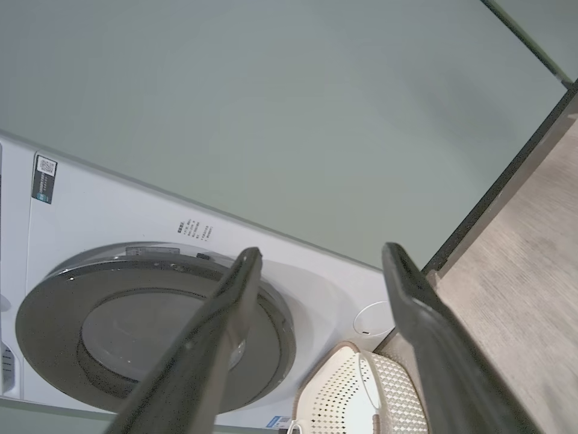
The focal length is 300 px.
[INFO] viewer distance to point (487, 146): 450 millimetres
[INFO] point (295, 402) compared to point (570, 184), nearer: Point (570, 184)
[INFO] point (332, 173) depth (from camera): 442 millimetres
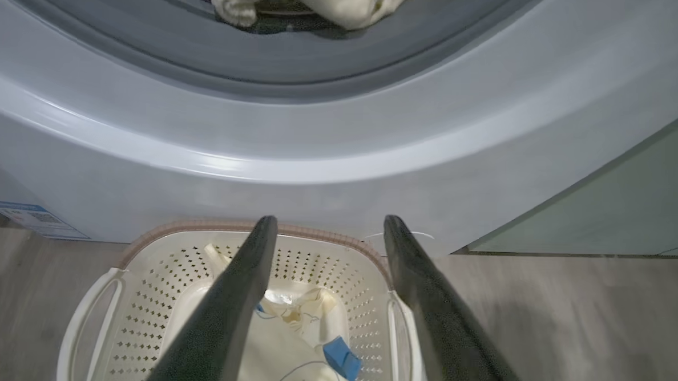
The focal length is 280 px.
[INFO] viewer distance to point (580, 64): 159 millimetres
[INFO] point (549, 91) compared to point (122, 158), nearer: Point (549, 91)
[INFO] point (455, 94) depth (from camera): 184 millimetres
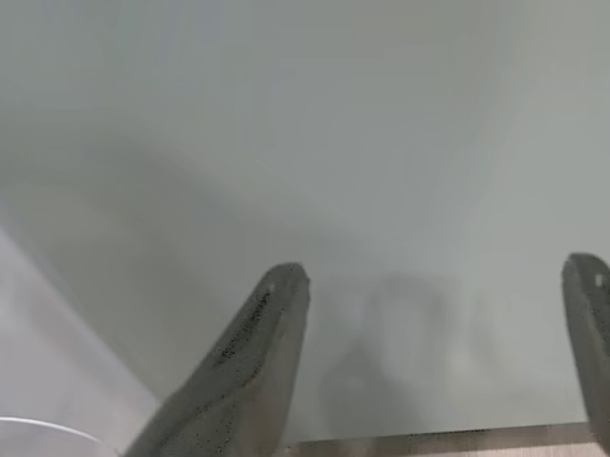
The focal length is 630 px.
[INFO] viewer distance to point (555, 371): 339 millimetres
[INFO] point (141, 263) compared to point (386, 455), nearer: Point (141, 263)
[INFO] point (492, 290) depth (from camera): 285 millimetres
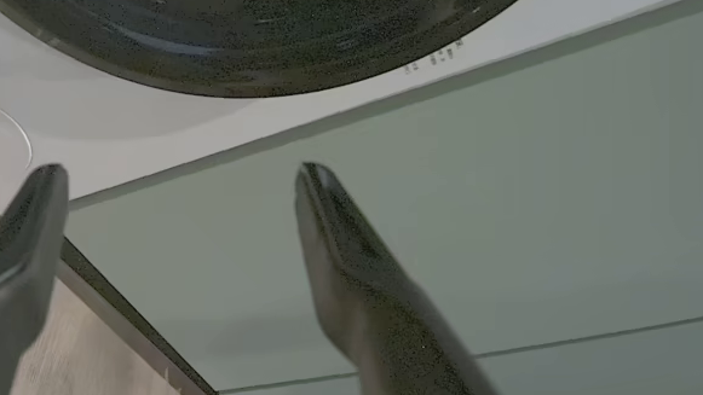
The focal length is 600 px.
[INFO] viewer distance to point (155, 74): 413 millimetres
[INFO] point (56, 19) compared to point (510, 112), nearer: Point (56, 19)
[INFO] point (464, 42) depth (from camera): 460 millimetres
